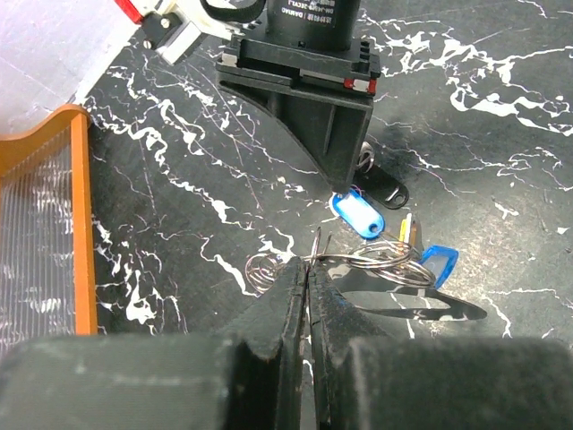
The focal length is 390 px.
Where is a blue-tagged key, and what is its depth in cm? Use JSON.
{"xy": [360, 215], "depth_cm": 29.8}
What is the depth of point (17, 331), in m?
0.430
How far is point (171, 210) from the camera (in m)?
0.399
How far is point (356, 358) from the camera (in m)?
0.032
